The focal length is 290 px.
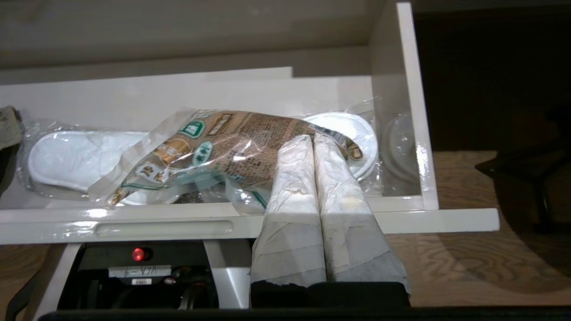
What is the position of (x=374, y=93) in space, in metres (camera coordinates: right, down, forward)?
(0.144, -0.111, 0.467)

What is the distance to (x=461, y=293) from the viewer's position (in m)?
0.772

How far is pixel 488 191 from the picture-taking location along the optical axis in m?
0.824

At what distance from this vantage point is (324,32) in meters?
0.454

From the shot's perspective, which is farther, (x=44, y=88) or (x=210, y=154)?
(x=44, y=88)

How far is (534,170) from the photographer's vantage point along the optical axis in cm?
82.6

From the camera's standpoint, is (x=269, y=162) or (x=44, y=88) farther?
(x=44, y=88)

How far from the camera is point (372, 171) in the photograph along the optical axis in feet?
1.416

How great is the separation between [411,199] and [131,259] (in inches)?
21.69

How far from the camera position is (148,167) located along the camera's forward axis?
332 millimetres

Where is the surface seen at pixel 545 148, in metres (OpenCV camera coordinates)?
(0.599, -0.031, 0.656)

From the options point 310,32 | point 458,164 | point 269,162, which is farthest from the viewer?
point 458,164

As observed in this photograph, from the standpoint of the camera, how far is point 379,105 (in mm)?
442

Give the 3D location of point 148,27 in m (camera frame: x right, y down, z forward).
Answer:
(-0.204, -0.200, 0.424)

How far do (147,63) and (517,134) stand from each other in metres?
1.005

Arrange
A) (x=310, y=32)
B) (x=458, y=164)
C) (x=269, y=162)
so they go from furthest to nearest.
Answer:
(x=458, y=164) → (x=310, y=32) → (x=269, y=162)

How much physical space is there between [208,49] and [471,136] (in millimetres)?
788

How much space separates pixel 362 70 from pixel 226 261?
44.0 centimetres

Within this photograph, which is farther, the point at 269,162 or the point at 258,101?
the point at 258,101

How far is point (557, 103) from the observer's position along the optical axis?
34.07 inches

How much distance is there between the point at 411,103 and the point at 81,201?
49.6 centimetres

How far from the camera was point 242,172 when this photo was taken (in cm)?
32.2

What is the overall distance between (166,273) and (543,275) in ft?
3.172
